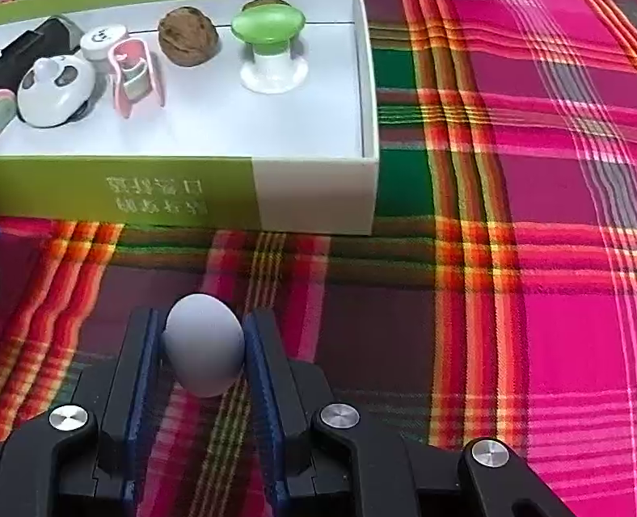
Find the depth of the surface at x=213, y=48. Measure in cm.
22.8 cm
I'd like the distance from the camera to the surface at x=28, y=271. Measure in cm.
16.3 cm
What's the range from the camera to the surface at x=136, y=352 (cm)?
9.7 cm
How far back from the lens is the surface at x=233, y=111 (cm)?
21.0 cm
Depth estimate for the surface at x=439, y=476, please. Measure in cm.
7.9 cm
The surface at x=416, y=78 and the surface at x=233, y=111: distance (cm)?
8.9 cm
